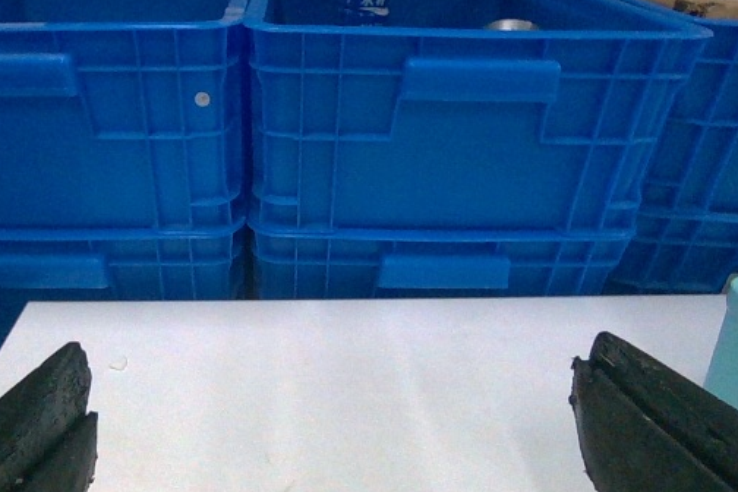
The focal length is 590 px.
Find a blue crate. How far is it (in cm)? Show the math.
Position in the image: (428, 122)
Endpoints: (251, 92), (675, 96)
Size in the image = √((675 − 251)² + (96 − 92)²) = 424 px
Real size ≈ 30.0 cm
Distance = focal length × real size ÷ size in the image = 590 × 30.0 ÷ 424 = 41.7 cm
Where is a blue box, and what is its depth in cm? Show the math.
Position in the image: (343, 262)
Endpoints: (253, 262), (612, 269)
Size in the image = √((612 − 253)² + (269 − 262)²) = 359 px
Real size ≈ 29.9 cm
Distance = focal length × real size ÷ size in the image = 590 × 29.9 ÷ 359 = 49.1 cm
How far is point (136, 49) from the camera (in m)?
0.381
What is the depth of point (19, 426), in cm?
8.0
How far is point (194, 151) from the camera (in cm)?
42.7
